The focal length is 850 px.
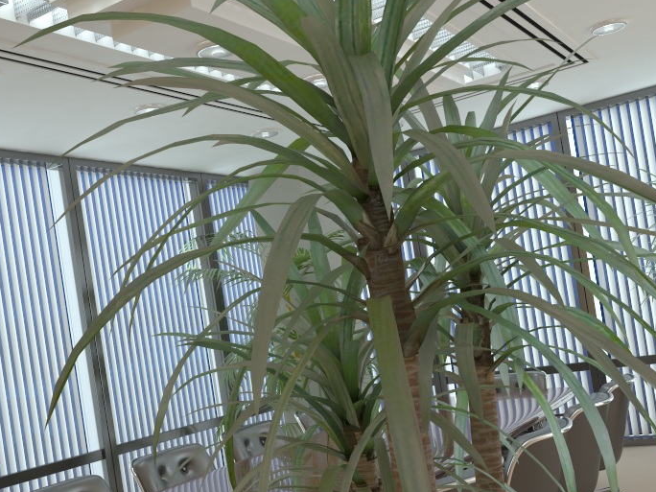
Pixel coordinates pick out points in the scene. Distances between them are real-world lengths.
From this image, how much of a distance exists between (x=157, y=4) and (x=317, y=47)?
10.1ft

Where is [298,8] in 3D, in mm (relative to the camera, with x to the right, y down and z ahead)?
(-31, -244, 897)

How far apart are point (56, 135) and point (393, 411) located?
220 inches

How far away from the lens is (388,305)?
0.82m

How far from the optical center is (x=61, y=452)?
6.11m

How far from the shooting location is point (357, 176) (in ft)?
3.12

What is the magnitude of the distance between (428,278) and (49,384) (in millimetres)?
5465

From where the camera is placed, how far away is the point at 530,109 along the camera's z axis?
754 centimetres

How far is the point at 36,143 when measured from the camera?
601cm

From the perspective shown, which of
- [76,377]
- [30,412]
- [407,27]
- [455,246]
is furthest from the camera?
[76,377]

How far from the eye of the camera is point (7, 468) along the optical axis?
568 cm

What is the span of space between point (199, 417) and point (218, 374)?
462mm

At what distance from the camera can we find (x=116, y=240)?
274 inches

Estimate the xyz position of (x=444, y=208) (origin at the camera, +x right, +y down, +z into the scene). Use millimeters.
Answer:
(144, -45, 1060)

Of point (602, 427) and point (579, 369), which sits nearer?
point (602, 427)

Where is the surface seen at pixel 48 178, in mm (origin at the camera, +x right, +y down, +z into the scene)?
(-2159, -516, 6519)

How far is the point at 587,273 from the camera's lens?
7634 millimetres

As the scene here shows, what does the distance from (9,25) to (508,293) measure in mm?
3664

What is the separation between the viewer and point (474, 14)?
486 centimetres

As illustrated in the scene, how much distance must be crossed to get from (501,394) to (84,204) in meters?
3.57

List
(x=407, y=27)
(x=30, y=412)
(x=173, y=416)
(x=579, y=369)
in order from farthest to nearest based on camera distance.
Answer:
1. (x=579, y=369)
2. (x=173, y=416)
3. (x=30, y=412)
4. (x=407, y=27)

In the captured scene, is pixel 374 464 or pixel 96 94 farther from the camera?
pixel 96 94
